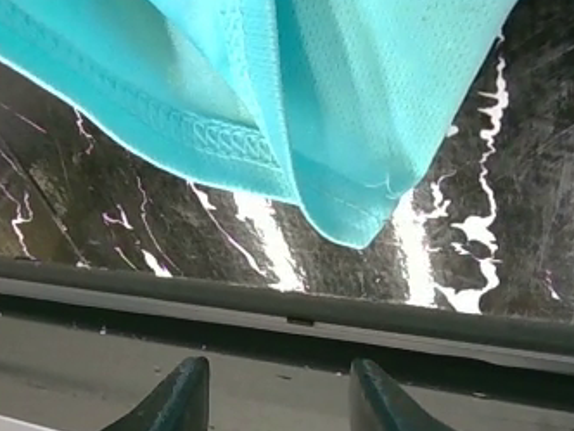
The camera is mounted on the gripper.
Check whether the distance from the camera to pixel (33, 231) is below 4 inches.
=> No.
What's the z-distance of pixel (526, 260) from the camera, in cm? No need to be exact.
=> Approximately 17 centimeters.
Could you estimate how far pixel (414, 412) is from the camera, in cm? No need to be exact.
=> Pixel (414, 412) sits about 11 centimeters away.
